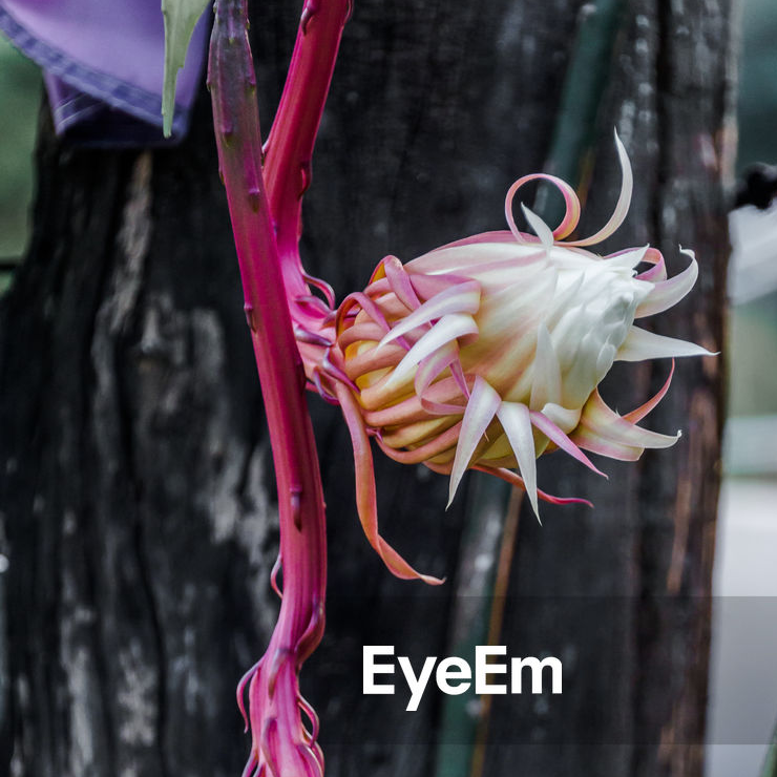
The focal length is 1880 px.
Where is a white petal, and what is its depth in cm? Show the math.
Position in the image: (473, 429)
Opposite edges: (448, 505), (487, 382)
Size in the image = √((487 − 448)² + (505 − 382)²) = 129 px
Real size ≈ 2.8 cm
Depth = focal length × real size / size in the image = 1880 × 2.8 / 129 = 40.8 cm
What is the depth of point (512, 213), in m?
0.525
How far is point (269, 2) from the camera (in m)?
0.507
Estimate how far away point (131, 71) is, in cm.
46.5
